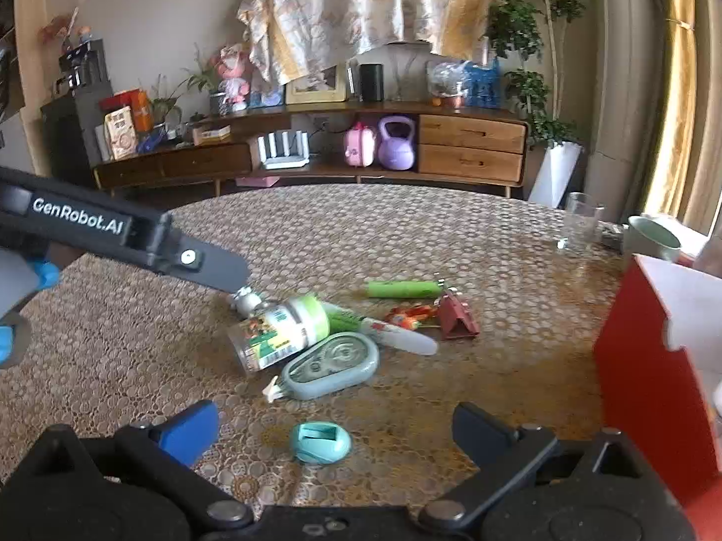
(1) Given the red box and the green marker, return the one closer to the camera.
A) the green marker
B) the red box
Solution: B
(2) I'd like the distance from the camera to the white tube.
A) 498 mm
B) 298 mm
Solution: B
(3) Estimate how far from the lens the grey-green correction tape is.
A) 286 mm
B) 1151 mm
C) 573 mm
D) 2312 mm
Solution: A
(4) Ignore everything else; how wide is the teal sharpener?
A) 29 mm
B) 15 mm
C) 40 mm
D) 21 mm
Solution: C
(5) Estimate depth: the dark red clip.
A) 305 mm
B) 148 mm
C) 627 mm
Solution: A
